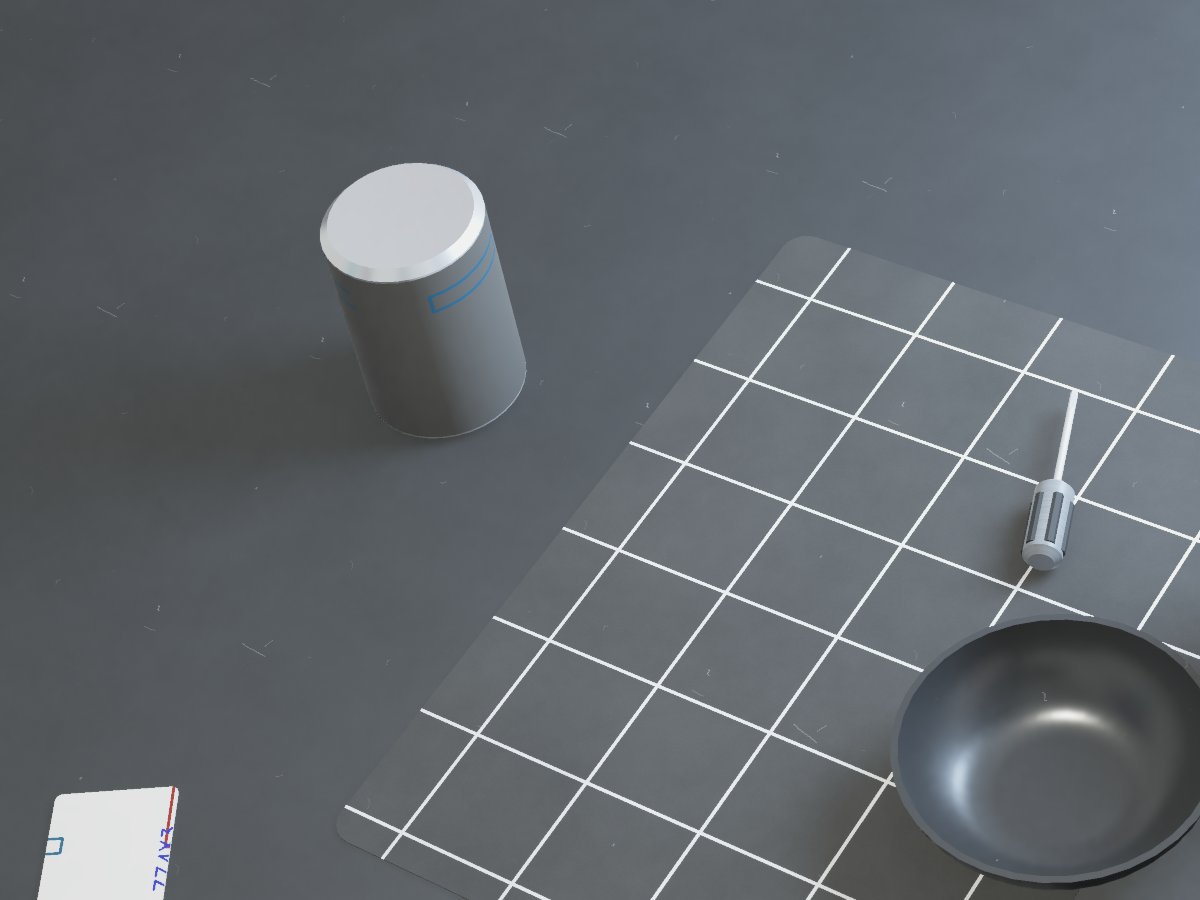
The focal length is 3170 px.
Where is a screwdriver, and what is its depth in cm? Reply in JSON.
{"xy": [1051, 510], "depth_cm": 133.6}
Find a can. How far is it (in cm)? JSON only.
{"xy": [424, 299], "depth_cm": 137.5}
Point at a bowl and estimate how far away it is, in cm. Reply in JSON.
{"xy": [1052, 751], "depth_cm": 127.1}
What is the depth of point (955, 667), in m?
1.276
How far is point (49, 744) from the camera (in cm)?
136.4
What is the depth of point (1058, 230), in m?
1.471
